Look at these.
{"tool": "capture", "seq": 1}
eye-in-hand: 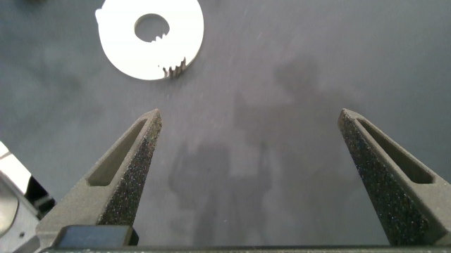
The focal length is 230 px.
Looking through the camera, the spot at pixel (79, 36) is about 12 inches away.
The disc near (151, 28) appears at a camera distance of 12 inches.
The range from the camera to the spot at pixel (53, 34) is 12 inches.
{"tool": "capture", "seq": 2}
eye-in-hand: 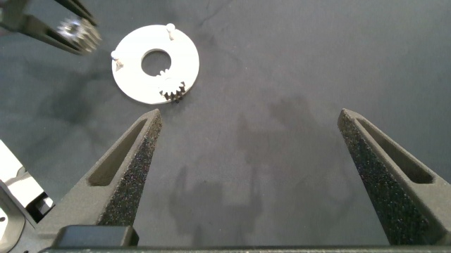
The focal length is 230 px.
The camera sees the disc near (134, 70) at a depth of 14 inches.
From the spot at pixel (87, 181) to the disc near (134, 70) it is 13 inches.
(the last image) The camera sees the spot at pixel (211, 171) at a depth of 14 inches.
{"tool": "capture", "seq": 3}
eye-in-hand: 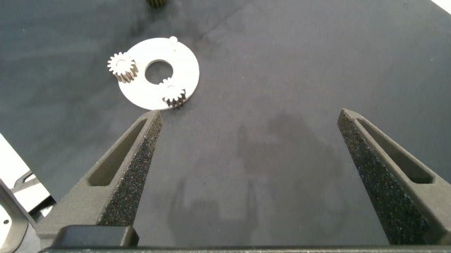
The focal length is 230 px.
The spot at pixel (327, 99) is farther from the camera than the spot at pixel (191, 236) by 3 inches.
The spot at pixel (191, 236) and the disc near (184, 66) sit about 11 inches from each other.
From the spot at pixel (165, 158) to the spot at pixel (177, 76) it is 6 inches.
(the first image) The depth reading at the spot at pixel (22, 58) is 12 inches.
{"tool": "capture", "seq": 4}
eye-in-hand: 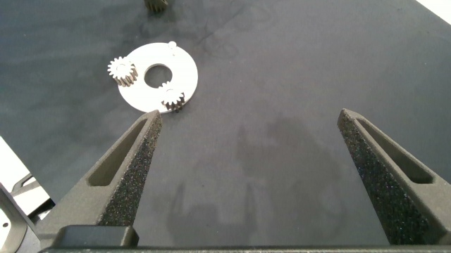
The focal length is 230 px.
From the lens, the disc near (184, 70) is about 16 inches away.
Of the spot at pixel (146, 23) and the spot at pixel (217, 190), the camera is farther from the spot at pixel (146, 23).
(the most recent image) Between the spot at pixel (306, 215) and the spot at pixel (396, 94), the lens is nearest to the spot at pixel (306, 215).
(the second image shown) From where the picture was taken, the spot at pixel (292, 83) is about 15 inches away.
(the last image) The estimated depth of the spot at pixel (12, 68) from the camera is 16 inches.
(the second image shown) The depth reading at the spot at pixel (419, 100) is 15 inches.
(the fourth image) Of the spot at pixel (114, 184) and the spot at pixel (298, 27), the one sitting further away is the spot at pixel (298, 27).
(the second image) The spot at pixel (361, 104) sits 15 inches from the camera.
